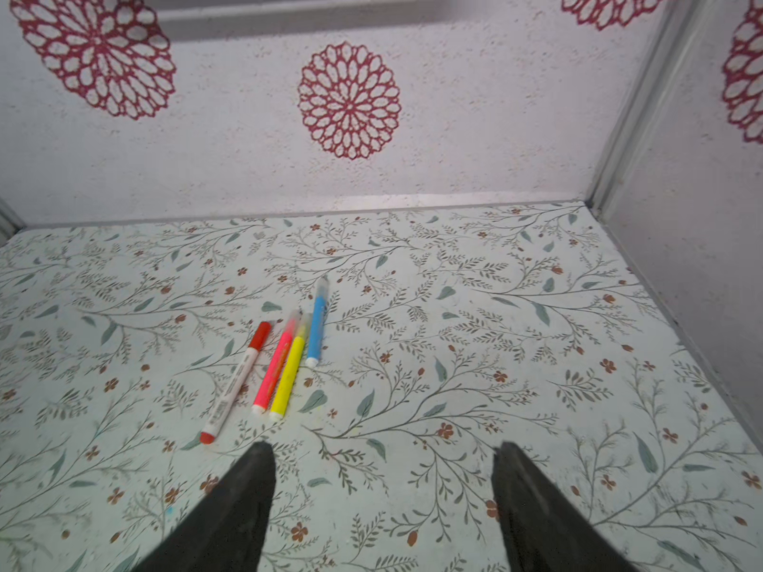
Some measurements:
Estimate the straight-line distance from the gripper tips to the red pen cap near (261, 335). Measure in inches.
14.5
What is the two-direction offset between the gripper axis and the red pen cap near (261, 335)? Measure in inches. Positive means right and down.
(-6.3, 6.6)
